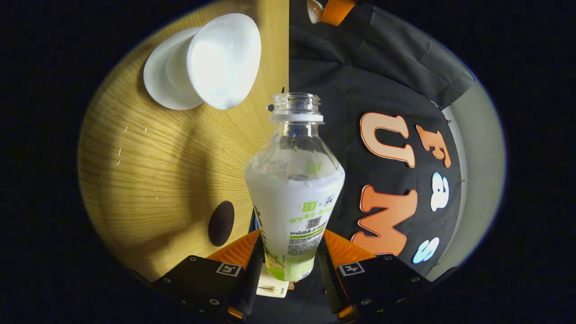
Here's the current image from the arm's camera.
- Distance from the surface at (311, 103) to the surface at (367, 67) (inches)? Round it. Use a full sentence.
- The vector from the surface at (367, 67) to the surface at (311, 103) has a length of 33 in.
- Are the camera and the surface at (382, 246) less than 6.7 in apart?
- no
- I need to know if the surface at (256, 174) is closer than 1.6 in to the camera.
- no
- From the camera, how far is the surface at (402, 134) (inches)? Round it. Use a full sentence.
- The depth of the surface at (402, 134) is 21 in.
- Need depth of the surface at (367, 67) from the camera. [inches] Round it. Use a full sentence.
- The image puts the surface at (367, 67) at a depth of 20 in.
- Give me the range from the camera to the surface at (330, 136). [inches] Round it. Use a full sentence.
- The camera depth at the surface at (330, 136) is 22 in.
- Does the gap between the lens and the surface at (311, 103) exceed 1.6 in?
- yes
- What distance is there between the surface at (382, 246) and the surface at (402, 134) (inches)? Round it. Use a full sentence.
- The real-world distance between the surface at (382, 246) and the surface at (402, 134) is approximately 23 in.
